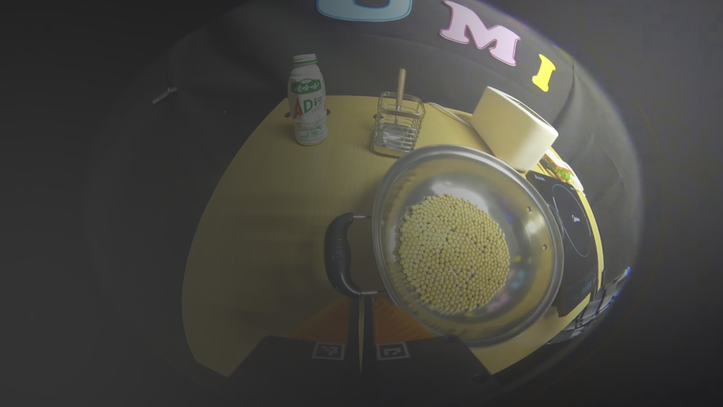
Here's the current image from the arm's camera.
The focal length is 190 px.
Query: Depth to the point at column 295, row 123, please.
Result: about 28.4 cm
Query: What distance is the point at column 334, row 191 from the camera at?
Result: about 26.3 cm
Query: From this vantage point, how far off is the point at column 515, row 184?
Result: about 21.8 cm
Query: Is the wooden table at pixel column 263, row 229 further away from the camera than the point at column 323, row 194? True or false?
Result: false
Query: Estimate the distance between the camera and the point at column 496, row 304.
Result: about 16.0 cm
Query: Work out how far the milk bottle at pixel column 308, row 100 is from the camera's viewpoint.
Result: about 24.5 cm
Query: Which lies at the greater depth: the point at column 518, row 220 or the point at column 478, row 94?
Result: the point at column 478, row 94
